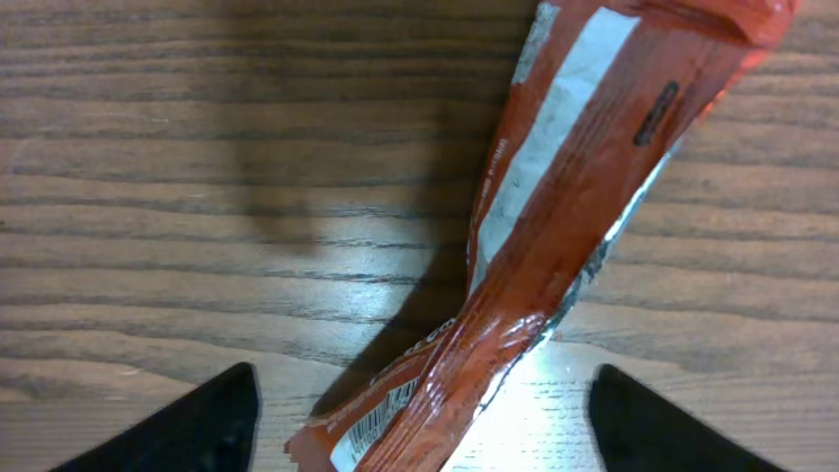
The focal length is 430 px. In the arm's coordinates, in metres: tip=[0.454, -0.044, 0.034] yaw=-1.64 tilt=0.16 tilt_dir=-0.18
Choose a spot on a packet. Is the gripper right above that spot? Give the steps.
Packet: pixel (631, 63)
Where the gripper would land: (417, 306)
Offset right in the picture ≈ 0.042 m
Offset up in the picture ≈ 0.068 m
Picture right, in the arm's axes = (cos(yaw), sin(yaw)) = (cos(-1.64), sin(-1.64)) = (-0.069, -0.998)
Picture up, in the arm's axes = (-sin(yaw), cos(yaw)) = (0.998, -0.069)
Move = offset right × picture right + offset up × picture up = 0.042 × (-0.069, -0.998) + 0.068 × (0.998, -0.069) = (0.065, -0.047) m
Target = tip + move = (0.454, -0.044) + (0.065, -0.047) = (0.519, -0.091) m
Length of the move = √(0.065² + (-0.047)²) = 0.080 m
Lined up (within 0.02 m)? 0.080 ≥ 0.02, so no
